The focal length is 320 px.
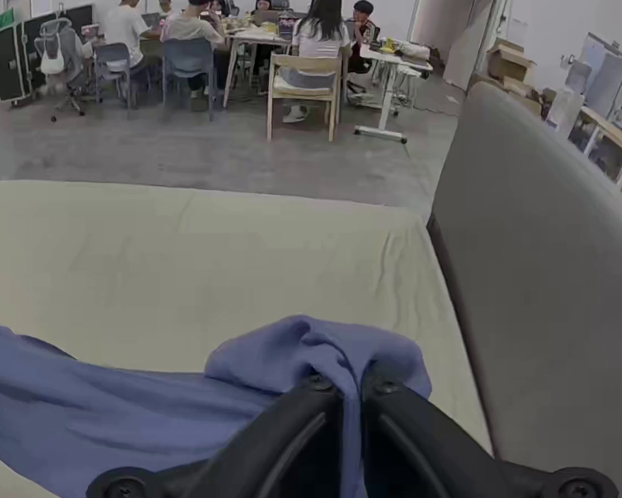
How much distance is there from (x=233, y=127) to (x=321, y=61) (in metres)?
0.994

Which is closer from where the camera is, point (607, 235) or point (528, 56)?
point (607, 235)

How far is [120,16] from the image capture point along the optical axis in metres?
2.112

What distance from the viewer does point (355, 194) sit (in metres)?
2.037

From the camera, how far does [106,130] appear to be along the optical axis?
252.9 cm

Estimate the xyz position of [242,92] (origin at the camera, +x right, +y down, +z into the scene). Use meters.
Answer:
(-0.840, -1.806, 3.384)

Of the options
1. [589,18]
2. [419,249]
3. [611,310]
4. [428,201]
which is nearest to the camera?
[611,310]

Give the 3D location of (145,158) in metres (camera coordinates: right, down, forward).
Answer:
(-1.272, -0.662, 2.172)

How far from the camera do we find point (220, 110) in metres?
2.917

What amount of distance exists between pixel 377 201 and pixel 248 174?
2.906 ft

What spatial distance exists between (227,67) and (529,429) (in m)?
3.399

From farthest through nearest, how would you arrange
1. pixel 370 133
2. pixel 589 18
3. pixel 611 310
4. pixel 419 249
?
1. pixel 589 18
2. pixel 370 133
3. pixel 419 249
4. pixel 611 310

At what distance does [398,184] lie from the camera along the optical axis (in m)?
2.189

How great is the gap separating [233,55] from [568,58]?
20.042ft

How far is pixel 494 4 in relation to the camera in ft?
12.249

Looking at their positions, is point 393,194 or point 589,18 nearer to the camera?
point 393,194

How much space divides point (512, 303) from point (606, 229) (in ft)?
0.848

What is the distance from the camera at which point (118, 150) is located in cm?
224.9

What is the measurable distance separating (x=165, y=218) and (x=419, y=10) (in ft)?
17.778

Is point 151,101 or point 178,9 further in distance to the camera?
point 178,9

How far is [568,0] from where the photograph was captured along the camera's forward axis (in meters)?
3.194

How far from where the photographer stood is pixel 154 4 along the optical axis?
3956 millimetres

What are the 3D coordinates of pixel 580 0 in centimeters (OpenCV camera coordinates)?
(479.9, -460.1, 311.5)
